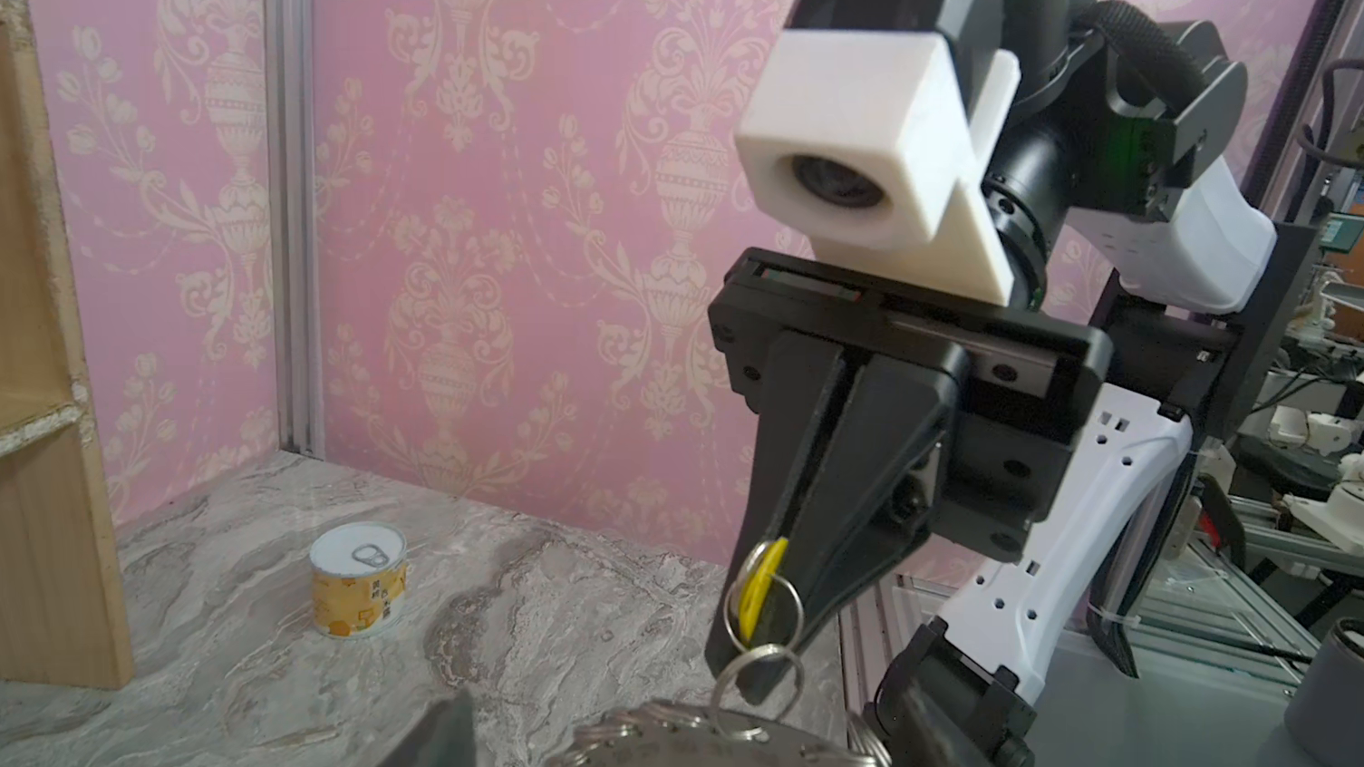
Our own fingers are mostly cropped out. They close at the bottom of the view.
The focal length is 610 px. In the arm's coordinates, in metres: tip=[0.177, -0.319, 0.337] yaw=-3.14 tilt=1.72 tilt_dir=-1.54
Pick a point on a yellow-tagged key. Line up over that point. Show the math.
Yellow-tagged key: pixel (759, 583)
Spot straight below the gripper: below the image
Error right in the image: about 0.019 m
Error up in the image: about 0.044 m
Image right, in the arm's axes = (cos(yaw), sin(yaw)) = (cos(-3.14), sin(-3.14)) = (-1.000, -0.002)
Image up, in the arm's axes = (-sin(yaw), cos(yaw)) = (0.002, -1.000)
Move = error right * image right + error up * image up = 0.019 * (-1.000, -0.002) + 0.044 * (0.002, -1.000) = (-0.019, -0.044) m
Goal = tip + move = (0.177, -0.319) + (-0.019, -0.044) = (0.158, -0.363) m
Length of the move = sqrt((-0.019)^2 + (-0.044)^2) = 0.048 m
Lined up before the move (within 0.02 m)? 0.048 >= 0.02, so no
